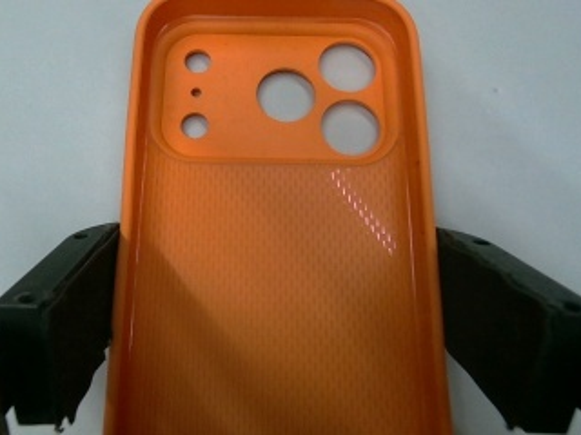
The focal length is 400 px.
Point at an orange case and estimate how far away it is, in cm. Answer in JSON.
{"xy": [278, 332], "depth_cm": 8.4}
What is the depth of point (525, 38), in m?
0.12
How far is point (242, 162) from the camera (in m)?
0.09
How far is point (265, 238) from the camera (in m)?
0.09
